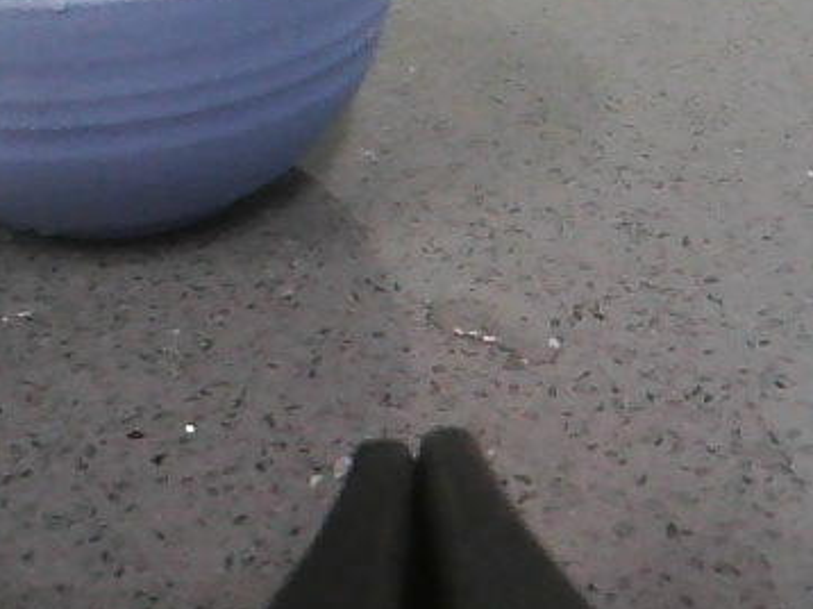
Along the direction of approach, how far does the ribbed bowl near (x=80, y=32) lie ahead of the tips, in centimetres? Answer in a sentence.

The forward distance from the fingertips along the approach axis to the ribbed bowl near (x=80, y=32) is 9.4 centimetres.

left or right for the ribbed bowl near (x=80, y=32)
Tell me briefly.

The ribbed bowl near (x=80, y=32) lies to the gripper's left.

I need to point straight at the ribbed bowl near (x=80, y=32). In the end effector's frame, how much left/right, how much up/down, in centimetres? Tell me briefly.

Shift 5.9 centimetres left and 3.3 centimetres up.

